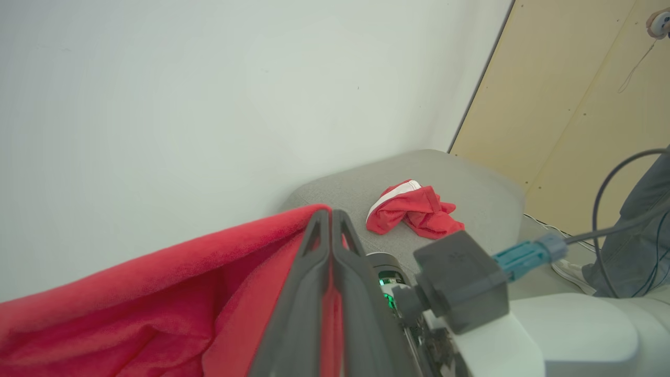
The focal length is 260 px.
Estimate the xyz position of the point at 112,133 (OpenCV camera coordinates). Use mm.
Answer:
(-328, -71, 371)

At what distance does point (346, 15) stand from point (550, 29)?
156.0 cm

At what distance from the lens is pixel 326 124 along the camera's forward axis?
734mm

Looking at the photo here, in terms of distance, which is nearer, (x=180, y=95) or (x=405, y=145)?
(x=180, y=95)

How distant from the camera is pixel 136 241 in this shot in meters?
0.474

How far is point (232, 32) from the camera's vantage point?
428mm

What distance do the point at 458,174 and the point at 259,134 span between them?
2.655ft

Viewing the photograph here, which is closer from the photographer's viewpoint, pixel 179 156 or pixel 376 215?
pixel 179 156

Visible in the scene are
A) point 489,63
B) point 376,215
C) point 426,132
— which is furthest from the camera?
point 489,63

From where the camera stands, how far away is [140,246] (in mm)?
485

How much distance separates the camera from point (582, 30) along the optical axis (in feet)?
4.364

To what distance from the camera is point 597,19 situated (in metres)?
1.275

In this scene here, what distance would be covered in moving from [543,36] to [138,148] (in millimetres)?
2039

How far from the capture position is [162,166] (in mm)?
449

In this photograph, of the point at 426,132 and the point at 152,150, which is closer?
the point at 152,150

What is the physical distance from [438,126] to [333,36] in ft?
3.559

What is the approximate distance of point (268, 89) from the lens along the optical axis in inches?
21.28

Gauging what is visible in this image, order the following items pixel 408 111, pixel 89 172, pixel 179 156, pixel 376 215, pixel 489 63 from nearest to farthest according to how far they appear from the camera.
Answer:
pixel 89 172
pixel 179 156
pixel 376 215
pixel 408 111
pixel 489 63

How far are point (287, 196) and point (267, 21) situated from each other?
0.444 meters

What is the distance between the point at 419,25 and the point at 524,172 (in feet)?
4.469

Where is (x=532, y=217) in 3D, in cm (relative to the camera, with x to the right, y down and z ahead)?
(135.4, 24.8, 170.4)

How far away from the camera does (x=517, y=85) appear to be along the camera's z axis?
5.214 ft

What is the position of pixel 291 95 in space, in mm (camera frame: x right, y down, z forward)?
(-96, -198, 595)
